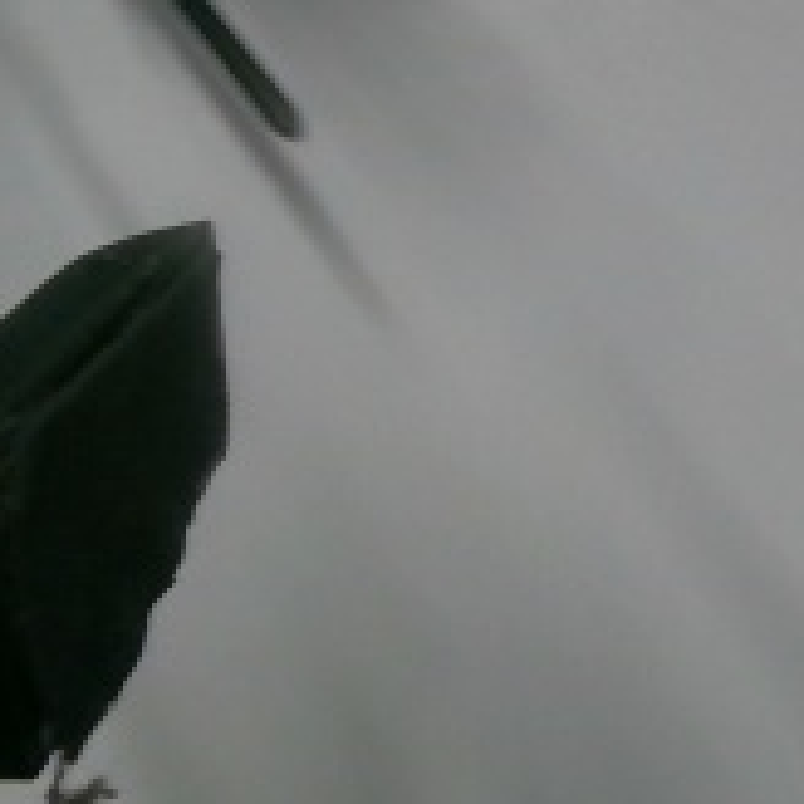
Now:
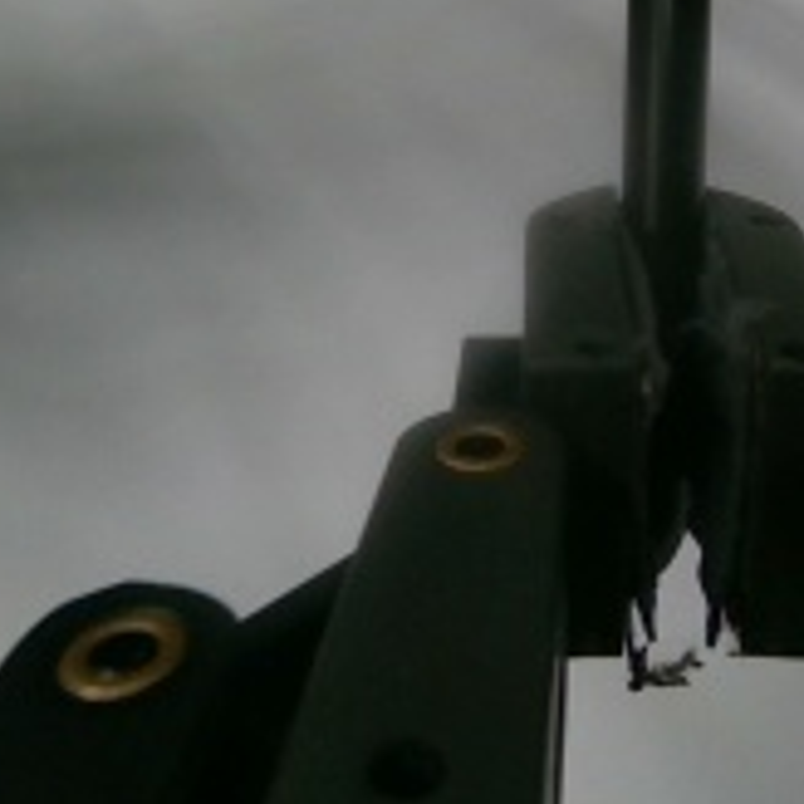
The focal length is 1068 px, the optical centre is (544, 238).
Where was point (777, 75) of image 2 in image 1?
[526, 60]
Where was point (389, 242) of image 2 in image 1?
[168, 88]
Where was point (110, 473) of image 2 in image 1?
out of view
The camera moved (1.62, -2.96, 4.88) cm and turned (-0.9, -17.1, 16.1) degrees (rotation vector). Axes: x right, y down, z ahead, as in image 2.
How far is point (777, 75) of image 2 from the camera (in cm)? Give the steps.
Match in image 1: (526, 60)
Lens distortion: small
Without the rotation = (526, 60) rotated by (0.9, 17.1, -16.1) degrees = (795, 3)
Parallax in y = 3 − 75 = -72 px
Pixels from centre = 3 − 238 = -235 px
Depth = (focal length × move down − pixels from centre × move ahead) ÷ parallax = (1068 × (-2.96) − (-235) × 4.88) ÷ (-72) = (-3161.28 − (-1146.8)) ÷ (-72) = -2014.48 ÷ (-72) = 28.0 cm
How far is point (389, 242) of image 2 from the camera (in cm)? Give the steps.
Match in image 1: (168, 88)
Lens distortion: small
Without the rotation = (168, 88) rotated by (0.9, 17.1, -16.1) degrees = (470, 141)
Parallax in y = 141 − 242 = -101 px
Pixels from centre = 141 − 238 = -97 px
Depth = (focal length × move down − pixels from centre × move ahead) ÷ parallax = (1068 × (-2.96) − (-97) × 4.88) ÷ (-101) = (-3161.28 − (-473.36)) ÷ (-101) = -2687.92 ÷ (-101) = 26.6 cm
